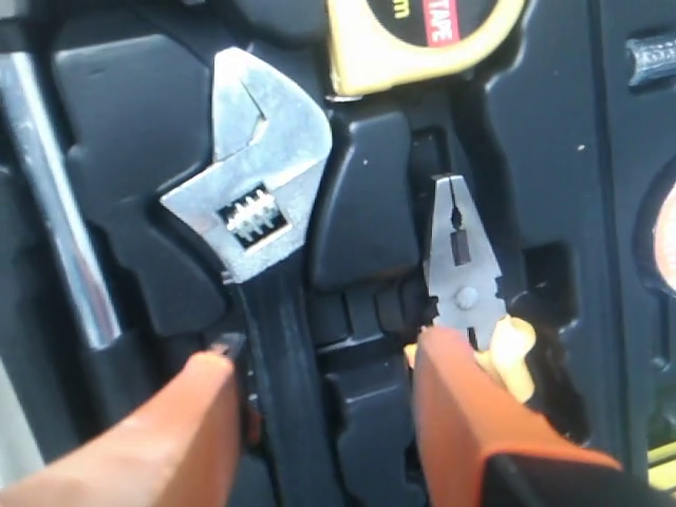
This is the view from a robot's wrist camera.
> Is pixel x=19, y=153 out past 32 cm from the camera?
no
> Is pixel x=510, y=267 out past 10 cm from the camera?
yes
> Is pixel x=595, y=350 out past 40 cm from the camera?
no
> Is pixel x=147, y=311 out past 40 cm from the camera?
no
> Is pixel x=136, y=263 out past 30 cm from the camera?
no
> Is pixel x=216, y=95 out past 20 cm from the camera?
no
